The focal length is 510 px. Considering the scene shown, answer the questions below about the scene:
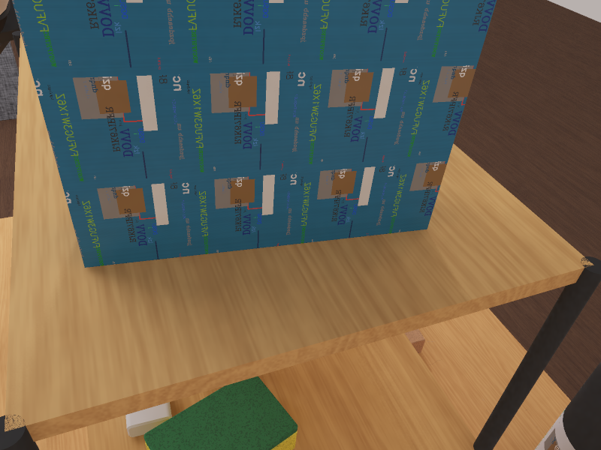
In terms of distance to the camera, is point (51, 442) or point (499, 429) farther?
point (51, 442)

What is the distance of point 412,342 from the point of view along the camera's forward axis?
76.1cm

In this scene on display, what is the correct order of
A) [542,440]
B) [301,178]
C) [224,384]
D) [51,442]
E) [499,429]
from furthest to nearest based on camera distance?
[51,442]
[542,440]
[499,429]
[301,178]
[224,384]

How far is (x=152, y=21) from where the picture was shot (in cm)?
19.5

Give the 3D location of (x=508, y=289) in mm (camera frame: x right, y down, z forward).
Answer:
(112, 35, 276)

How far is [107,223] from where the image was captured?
249mm

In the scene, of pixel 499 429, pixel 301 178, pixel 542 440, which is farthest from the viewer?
pixel 542 440

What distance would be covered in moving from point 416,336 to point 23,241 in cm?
61.2

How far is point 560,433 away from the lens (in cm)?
54.1

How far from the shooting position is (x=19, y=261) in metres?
0.264

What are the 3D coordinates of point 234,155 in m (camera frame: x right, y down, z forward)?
(-0.031, -0.033, 0.242)

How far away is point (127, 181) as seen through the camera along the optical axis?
0.237 m

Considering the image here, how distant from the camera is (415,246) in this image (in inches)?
11.68

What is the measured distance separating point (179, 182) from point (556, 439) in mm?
514

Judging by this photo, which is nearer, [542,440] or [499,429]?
[499,429]

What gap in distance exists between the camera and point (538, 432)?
699 millimetres

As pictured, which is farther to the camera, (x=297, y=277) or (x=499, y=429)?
(x=499, y=429)

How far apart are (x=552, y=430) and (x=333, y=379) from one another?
0.276 m

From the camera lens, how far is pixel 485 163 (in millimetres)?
2618

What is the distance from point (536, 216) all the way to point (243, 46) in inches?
8.73

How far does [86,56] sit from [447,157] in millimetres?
182

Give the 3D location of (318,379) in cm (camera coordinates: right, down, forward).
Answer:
(1.6, 14.4, 47.3)

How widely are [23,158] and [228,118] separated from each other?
183 mm
